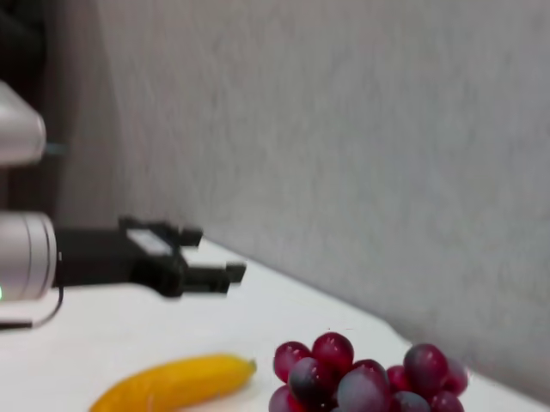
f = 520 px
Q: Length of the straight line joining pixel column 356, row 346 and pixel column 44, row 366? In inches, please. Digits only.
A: 13.3
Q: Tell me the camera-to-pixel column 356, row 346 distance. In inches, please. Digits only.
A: 24.4
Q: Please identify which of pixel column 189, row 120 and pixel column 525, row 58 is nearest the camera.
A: pixel column 525, row 58
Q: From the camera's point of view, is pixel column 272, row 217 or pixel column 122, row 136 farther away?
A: pixel column 122, row 136
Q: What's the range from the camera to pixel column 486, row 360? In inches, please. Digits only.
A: 23.5
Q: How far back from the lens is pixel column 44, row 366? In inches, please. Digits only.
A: 20.2
